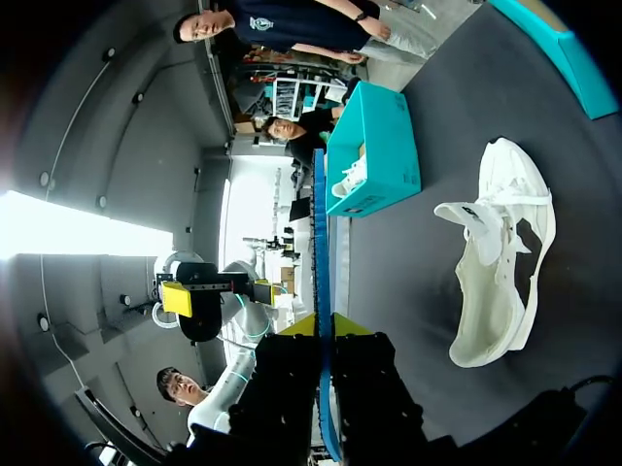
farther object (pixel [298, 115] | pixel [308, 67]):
pixel [298, 115]
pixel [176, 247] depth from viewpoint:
11.6 feet
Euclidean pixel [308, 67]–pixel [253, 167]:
9.5 feet
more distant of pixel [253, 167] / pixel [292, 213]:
pixel [253, 167]
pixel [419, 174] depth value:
1.4 feet
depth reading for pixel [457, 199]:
1.0 feet
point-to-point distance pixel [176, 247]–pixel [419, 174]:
15.2 feet
